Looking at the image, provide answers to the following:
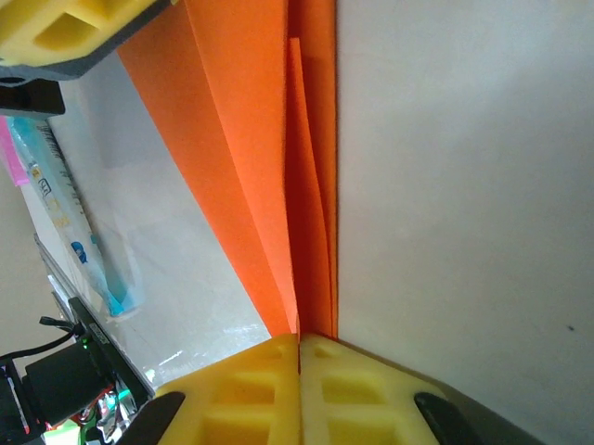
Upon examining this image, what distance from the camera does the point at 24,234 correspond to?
0.56 meters

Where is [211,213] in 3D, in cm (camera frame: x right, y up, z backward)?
(-2.5, 0.3, -10.9)

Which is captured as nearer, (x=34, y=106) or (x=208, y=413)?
(x=208, y=413)

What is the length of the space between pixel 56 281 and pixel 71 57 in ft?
1.91

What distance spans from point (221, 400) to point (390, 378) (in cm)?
3.2

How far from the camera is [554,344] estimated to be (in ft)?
0.17

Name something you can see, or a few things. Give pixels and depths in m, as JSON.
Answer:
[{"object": "packet", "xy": [65, 213], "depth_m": 0.231}, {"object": "paper", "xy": [251, 158], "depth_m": 0.082}]

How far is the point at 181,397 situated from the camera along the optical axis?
6.2 centimetres

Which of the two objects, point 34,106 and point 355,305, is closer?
point 355,305

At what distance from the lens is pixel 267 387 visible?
0.233 feet

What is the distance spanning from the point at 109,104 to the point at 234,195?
0.09 m

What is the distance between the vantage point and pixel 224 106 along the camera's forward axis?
8.3 centimetres

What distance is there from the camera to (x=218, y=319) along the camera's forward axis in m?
0.14

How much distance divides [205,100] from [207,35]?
18mm

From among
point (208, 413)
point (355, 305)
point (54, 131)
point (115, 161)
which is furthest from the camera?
point (54, 131)

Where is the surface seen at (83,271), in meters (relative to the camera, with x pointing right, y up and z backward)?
(-0.148, -0.034, -0.253)

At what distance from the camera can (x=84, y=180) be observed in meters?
0.22

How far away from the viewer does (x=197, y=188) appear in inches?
4.36
